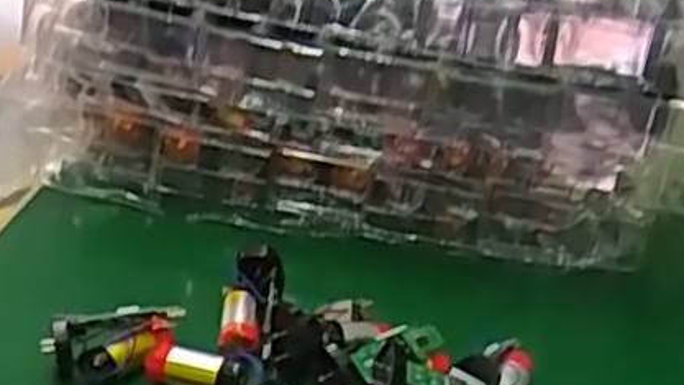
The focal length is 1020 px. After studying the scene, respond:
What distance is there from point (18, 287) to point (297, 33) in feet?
0.65

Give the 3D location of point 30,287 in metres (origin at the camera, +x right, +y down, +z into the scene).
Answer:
(-0.157, 0.048, 0.520)

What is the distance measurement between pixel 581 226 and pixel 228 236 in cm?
17.6

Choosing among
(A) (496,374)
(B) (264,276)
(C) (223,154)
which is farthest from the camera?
(C) (223,154)

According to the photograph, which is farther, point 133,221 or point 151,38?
point 133,221

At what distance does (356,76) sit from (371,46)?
1.8 cm

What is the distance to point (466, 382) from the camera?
1.276ft

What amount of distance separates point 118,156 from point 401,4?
0.16m

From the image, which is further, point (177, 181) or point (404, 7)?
point (177, 181)

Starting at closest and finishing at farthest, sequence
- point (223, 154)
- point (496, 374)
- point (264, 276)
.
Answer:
point (496, 374) → point (264, 276) → point (223, 154)

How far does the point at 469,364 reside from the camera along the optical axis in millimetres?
391

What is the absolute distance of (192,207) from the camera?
1.669 feet

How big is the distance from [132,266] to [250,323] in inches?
5.00

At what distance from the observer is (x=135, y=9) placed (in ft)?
1.50

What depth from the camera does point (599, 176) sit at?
0.46 metres

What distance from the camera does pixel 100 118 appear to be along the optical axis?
1.628 feet

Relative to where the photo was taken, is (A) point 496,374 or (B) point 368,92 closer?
(A) point 496,374

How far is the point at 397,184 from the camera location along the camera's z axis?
0.49 meters

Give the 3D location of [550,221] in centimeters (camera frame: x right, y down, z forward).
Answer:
(10.3, 1.5, 50.1)

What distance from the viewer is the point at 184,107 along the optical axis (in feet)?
1.63

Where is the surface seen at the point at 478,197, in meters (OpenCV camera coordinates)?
(0.065, 0.002, 0.485)

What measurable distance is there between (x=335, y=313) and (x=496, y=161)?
121 mm

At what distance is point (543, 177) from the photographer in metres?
0.48
